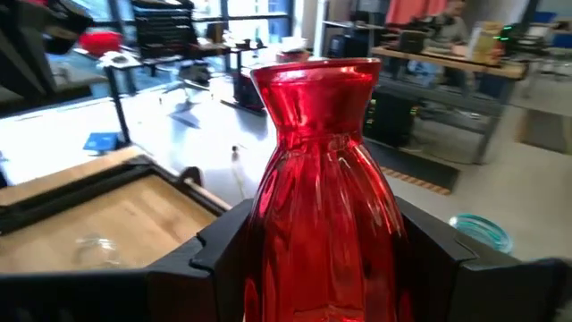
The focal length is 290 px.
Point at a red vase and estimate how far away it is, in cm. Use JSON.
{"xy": [326, 240], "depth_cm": 7.5}
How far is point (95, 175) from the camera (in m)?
0.713
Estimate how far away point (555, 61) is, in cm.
439.7
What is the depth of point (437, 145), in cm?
292.2
